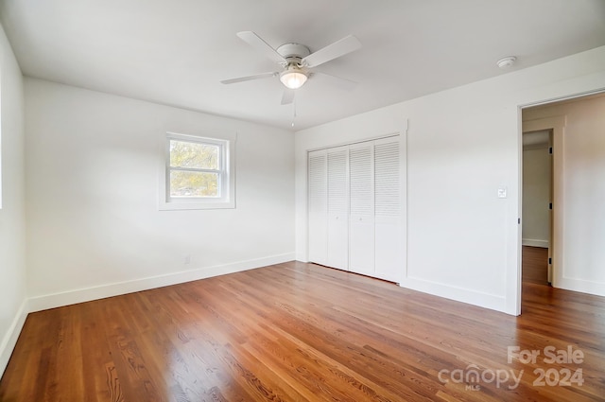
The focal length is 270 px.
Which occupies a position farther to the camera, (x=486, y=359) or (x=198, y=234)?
(x=198, y=234)

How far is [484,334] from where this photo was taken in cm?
238

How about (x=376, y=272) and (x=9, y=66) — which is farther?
(x=376, y=272)

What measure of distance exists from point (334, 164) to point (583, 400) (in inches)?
149

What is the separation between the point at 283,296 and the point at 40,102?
136 inches

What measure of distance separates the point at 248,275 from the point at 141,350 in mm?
2127

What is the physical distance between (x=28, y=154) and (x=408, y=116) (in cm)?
444

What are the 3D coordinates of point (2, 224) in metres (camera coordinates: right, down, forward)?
(-2.21, 0.17, 1.99)

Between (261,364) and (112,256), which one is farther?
(112,256)

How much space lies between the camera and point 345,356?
207 cm

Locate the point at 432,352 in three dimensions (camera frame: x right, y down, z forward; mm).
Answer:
(1016, 1182, 2115)

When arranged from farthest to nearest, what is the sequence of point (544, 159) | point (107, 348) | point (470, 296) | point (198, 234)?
point (544, 159), point (198, 234), point (470, 296), point (107, 348)

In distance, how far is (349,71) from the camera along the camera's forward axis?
8.98ft

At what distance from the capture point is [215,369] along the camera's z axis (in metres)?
1.92

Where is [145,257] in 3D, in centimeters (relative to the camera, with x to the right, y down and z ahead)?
(-209, 75, 360)

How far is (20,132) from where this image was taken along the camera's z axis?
8.62 feet

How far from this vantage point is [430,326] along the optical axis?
8.33 feet

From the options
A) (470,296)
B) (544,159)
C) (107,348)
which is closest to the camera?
(107,348)

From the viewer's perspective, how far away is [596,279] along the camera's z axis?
334cm

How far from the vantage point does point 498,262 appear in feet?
9.53

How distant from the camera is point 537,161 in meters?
6.56

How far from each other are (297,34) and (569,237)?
13.8 ft

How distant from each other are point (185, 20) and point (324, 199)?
3.43 meters
